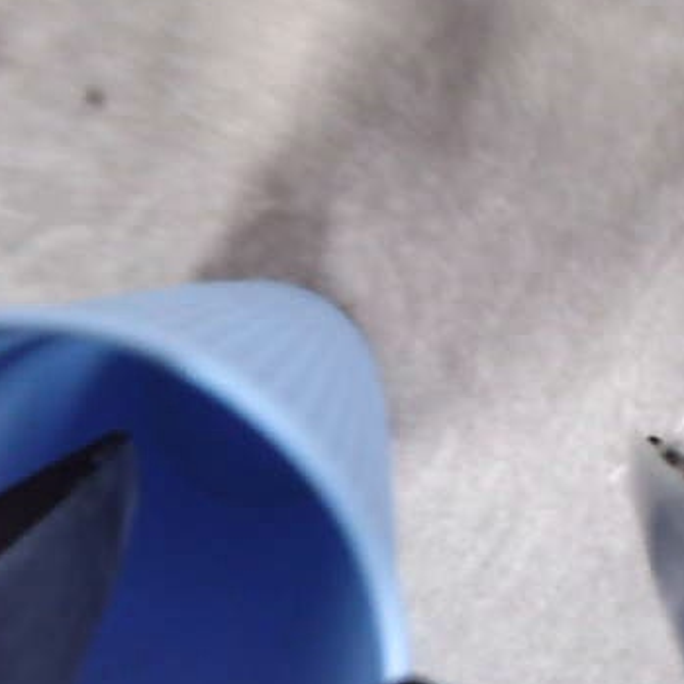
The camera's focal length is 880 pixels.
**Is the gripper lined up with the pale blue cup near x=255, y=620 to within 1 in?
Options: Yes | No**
No

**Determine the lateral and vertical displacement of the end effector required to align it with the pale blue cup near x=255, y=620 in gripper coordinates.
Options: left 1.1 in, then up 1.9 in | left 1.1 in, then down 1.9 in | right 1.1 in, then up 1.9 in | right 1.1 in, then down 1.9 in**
left 1.1 in, then down 1.9 in

